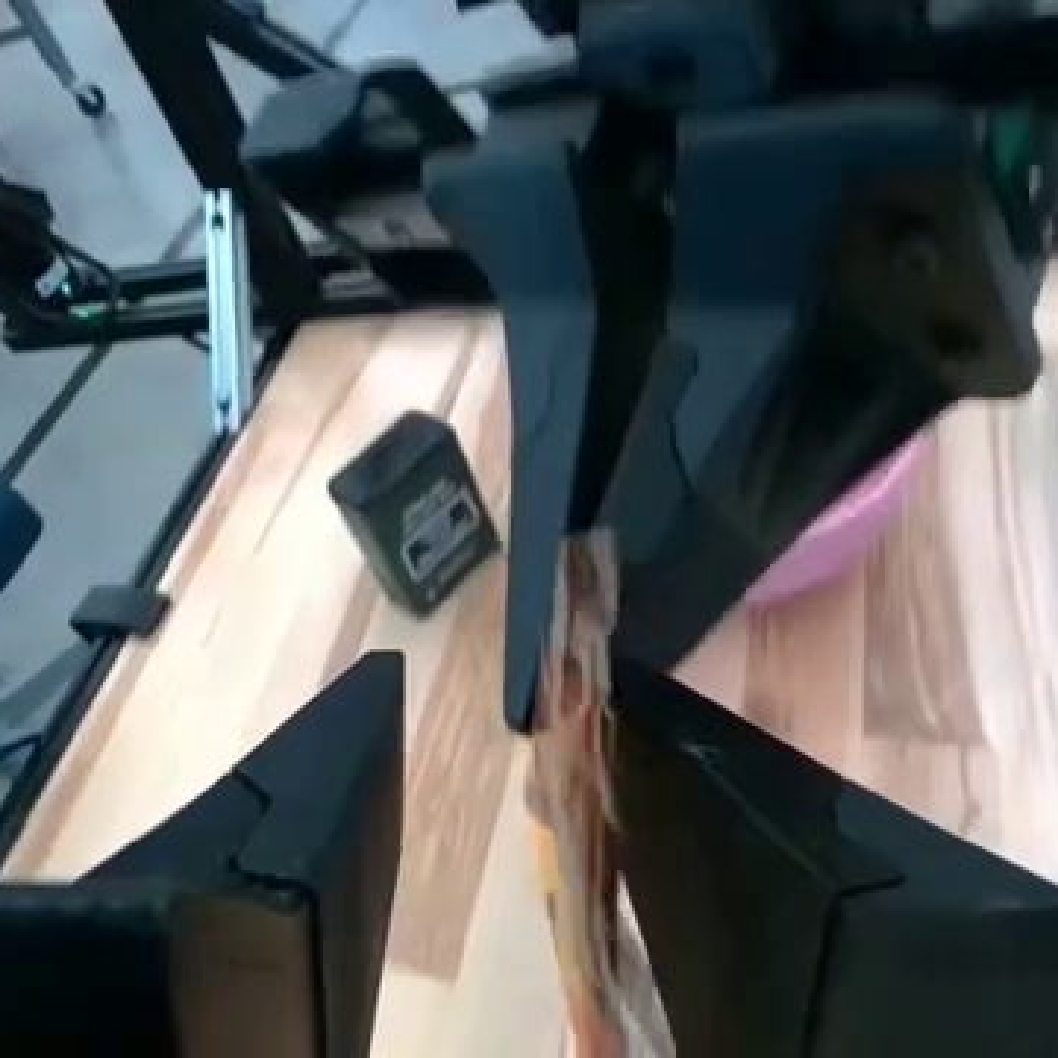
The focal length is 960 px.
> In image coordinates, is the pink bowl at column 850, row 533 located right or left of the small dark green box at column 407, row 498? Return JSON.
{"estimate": "right"}
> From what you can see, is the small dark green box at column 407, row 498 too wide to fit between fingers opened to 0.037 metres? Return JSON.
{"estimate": true}
